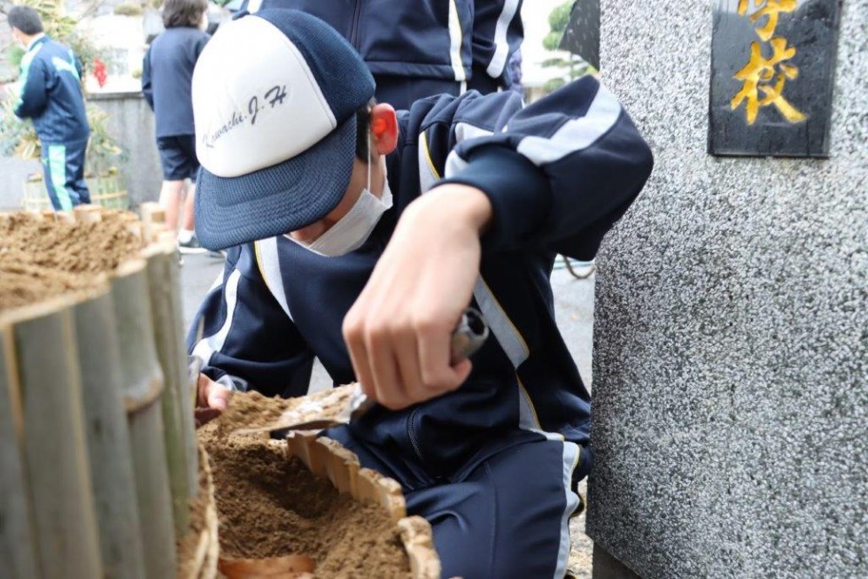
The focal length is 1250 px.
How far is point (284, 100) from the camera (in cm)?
115.9
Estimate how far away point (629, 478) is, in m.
1.46
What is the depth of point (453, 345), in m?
0.96
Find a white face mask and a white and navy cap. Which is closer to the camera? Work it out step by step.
White face mask: pixel (352, 224), depth ≈ 131.7 cm
White and navy cap: pixel (274, 125), depth ≈ 116.6 cm
Compare the depths: 116.6 < 131.7
Answer: white and navy cap
